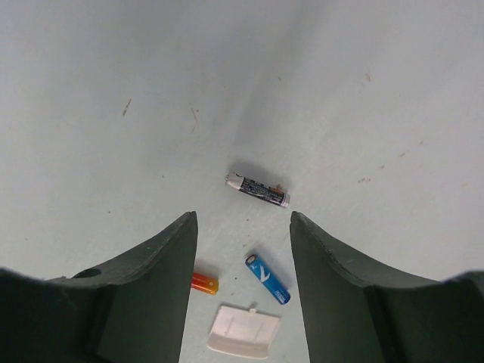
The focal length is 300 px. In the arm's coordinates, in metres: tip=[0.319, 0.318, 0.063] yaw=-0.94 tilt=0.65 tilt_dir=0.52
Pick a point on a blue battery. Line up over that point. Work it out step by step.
Blue battery: pixel (258, 266)
Spot straight below the gripper: (238, 192)
Offset right in the image: about 0.012 m
Offset up in the image: about -0.051 m
Image right, in the arm's axes = (cos(yaw), sin(yaw)) = (cos(-0.94), sin(-0.94)) = (0.590, -0.808)
Image up, in the arm's axes = (-sin(yaw), cos(yaw)) = (0.808, 0.590)
Move = offset right * image right + offset up * image up = 0.012 * (0.590, -0.808) + (-0.051) * (0.808, 0.590) = (-0.034, -0.040) m
Goal = tip + move = (0.319, 0.318) + (-0.034, -0.040) = (0.285, 0.278) m
Distance to move = sqrt((-0.034)^2 + (-0.040)^2) = 0.052 m
Lined up to begin with (within 0.02 m)? 0.052 >= 0.02, so no
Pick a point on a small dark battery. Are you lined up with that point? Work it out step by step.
Small dark battery: pixel (274, 196)
Spot straight below the gripper: (238, 192)
Offset right in the image: about 0.022 m
Offset up in the image: about -0.002 m
Image right, in the arm's axes = (cos(yaw), sin(yaw)) = (cos(-0.94), sin(-0.94)) = (0.590, -0.808)
Image up, in the arm's axes = (-sin(yaw), cos(yaw)) = (0.808, 0.590)
Move = offset right * image right + offset up * image up = 0.022 * (0.590, -0.808) + (-0.002) * (0.808, 0.590) = (0.011, -0.019) m
Goal = tip + move = (0.319, 0.318) + (0.011, -0.019) = (0.330, 0.299) m
Distance to move = sqrt(0.011^2 + (-0.019)^2) = 0.022 m
Lined up (within 0.02 m)? 0.022 >= 0.02, so no
